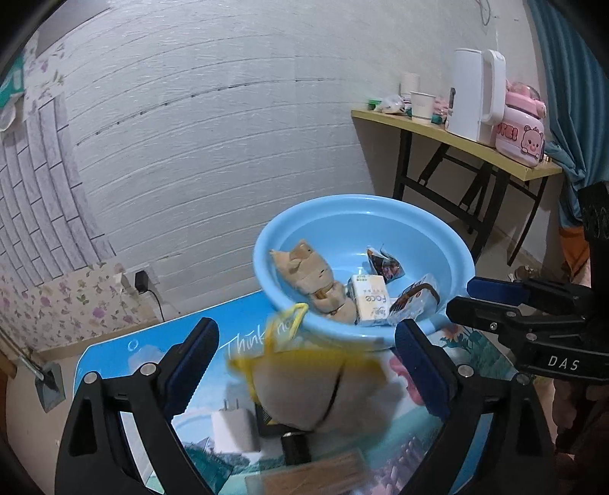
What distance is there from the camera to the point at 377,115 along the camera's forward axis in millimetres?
559

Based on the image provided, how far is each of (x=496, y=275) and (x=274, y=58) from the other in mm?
1443

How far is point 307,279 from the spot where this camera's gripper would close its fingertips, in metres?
0.097

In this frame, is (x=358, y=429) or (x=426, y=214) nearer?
(x=358, y=429)

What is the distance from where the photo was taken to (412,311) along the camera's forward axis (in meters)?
0.211

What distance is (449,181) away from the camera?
0.947 metres

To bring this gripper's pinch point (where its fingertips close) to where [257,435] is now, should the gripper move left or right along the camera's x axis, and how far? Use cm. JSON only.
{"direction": "left", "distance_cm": 4.3}

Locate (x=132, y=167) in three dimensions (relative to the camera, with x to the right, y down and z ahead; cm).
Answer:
(-47.9, -23.9, 48.2)

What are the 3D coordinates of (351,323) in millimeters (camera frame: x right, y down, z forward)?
(49, 74, 241)

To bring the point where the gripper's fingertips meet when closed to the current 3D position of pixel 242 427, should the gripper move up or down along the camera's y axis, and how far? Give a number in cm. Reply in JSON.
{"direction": "down", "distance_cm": 11.7}

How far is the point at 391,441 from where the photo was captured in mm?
157

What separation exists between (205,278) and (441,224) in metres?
0.772

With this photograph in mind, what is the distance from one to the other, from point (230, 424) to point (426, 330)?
0.184m

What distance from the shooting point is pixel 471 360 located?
0.684 feet

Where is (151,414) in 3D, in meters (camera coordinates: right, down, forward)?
(-0.043, 0.045, 0.043)

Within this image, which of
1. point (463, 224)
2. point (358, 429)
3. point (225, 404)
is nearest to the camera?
point (358, 429)

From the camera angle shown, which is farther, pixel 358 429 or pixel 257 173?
pixel 257 173

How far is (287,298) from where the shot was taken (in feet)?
0.626

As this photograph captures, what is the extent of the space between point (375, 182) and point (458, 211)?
1.231 feet

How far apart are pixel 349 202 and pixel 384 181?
63.1 centimetres

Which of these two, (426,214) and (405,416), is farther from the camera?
(426,214)

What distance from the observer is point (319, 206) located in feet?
1.098

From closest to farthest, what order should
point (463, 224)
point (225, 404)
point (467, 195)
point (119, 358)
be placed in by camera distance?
point (225, 404), point (119, 358), point (467, 195), point (463, 224)

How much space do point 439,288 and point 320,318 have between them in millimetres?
163

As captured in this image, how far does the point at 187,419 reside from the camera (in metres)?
0.176

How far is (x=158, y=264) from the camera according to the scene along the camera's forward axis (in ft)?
2.245

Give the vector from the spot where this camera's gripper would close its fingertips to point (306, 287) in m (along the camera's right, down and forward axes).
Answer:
(0.001, -0.002, 0.098)
